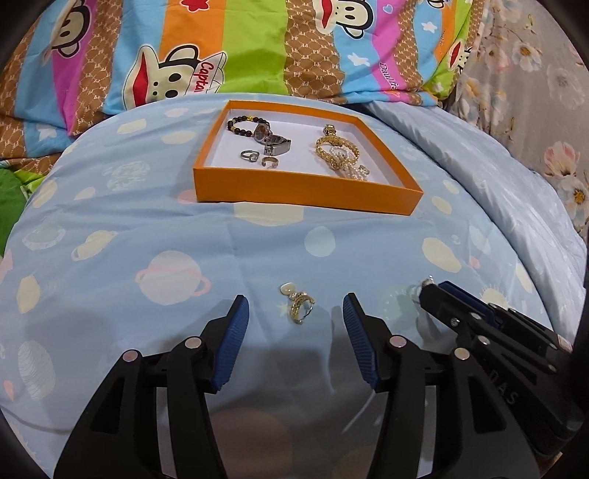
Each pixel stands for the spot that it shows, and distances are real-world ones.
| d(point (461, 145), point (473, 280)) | 43.5cm |
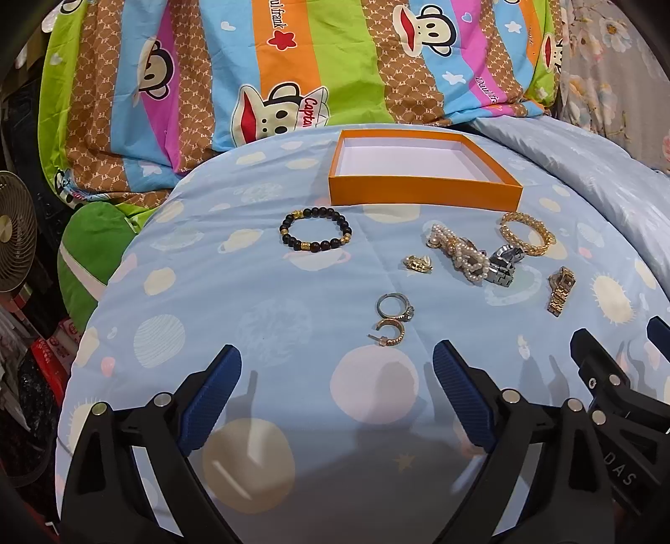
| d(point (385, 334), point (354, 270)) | 5.8cm |
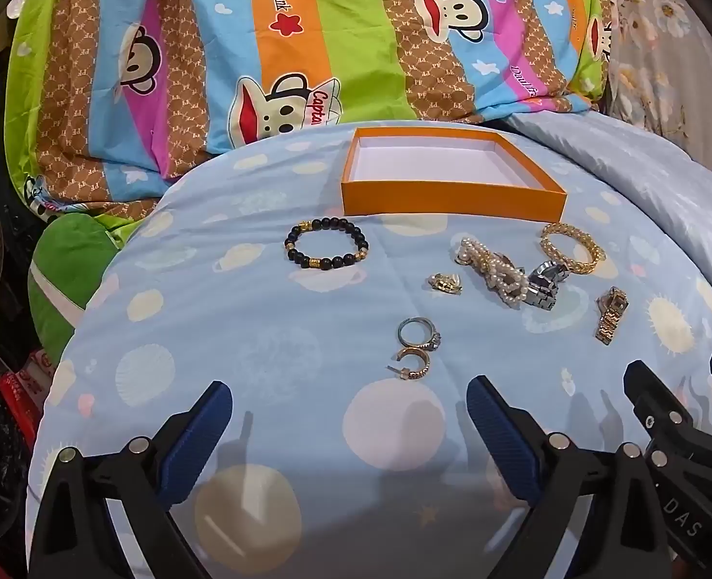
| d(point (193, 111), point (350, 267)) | 53.6cm |
